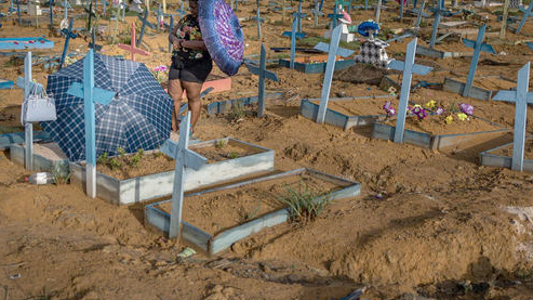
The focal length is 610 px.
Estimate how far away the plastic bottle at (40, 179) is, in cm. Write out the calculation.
Edges: (25, 178), (54, 178)
Physical span ≈ 30.8 cm
Apparent span = 54 − 25 = 29 px
Depth = focal length × physical span / apparent span = 610 × 30.8 / 29 = 647.9 cm
